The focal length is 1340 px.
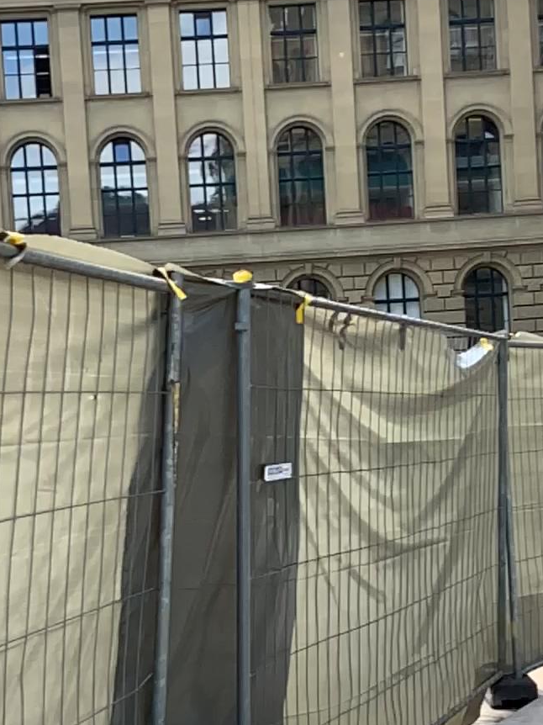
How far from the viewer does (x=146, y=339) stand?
3.82m

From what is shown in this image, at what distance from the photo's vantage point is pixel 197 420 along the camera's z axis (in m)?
4.06

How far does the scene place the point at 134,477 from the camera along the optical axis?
152 inches

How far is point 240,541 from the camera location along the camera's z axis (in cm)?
425

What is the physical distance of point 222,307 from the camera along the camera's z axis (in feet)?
13.4

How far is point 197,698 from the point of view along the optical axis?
413 centimetres
